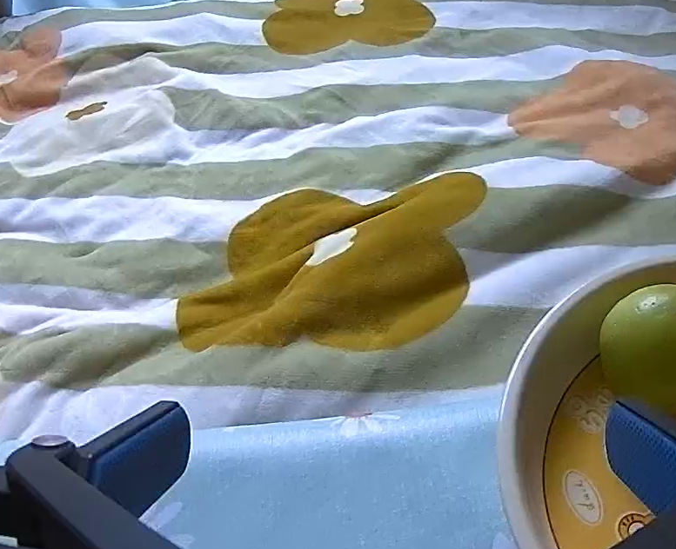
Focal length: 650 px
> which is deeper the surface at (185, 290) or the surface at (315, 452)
The surface at (185, 290).
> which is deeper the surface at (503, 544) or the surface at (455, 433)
The surface at (455, 433).
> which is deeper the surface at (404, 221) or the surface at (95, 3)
The surface at (95, 3).
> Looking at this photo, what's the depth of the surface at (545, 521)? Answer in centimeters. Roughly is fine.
Roughly 20 cm.
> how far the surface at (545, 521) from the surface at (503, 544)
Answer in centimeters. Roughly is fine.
Roughly 2 cm.
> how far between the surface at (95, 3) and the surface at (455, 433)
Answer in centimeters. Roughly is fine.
Roughly 145 cm.
